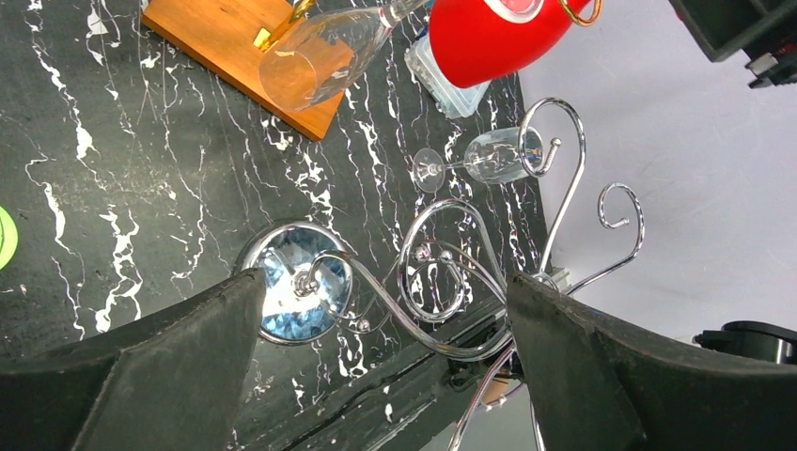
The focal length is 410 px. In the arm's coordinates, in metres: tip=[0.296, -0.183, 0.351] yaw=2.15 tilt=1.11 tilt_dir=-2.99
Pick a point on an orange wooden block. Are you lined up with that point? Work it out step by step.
Orange wooden block: at (211, 28)
Where the gripper would land if lowered vertically: (174, 264)
Offset right in the image ≈ 0.020 m
Offset up in the image ≈ 0.242 m
Image right, in the arm's axes = (cos(yaw), sin(yaw)) = (cos(2.15), sin(2.15)) = (-0.547, 0.837)
Image up, in the arm's axes = (-sin(yaw), cos(yaw)) = (-0.837, -0.547)
Move = offset right × image right + offset up × image up = 0.020 × (-0.547, 0.837) + 0.242 × (-0.837, -0.547) = (-0.213, -0.116) m
Goal = tip + move = (0.296, -0.183) + (-0.213, -0.116) = (0.083, -0.299) m
Length of the move = √((-0.213)² + (-0.116)²) = 0.243 m
Lined up (within 0.02 m)? 0.243 ≥ 0.02, so no
